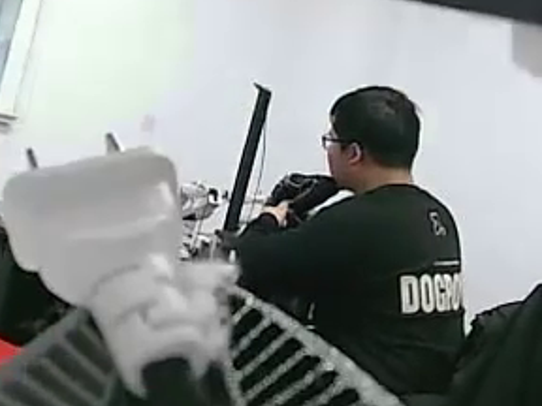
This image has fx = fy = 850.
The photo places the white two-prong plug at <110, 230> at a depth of 0.11 m.
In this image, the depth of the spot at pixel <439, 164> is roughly 2.93 m.
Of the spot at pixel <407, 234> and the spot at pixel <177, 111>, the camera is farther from the spot at pixel <177, 111>.
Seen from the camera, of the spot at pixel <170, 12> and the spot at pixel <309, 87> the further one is the spot at pixel <309, 87>.
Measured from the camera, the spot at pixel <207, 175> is 3.06 m away.
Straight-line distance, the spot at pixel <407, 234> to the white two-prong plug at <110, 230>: 1.69 m.
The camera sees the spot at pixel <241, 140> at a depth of 3.16 m.
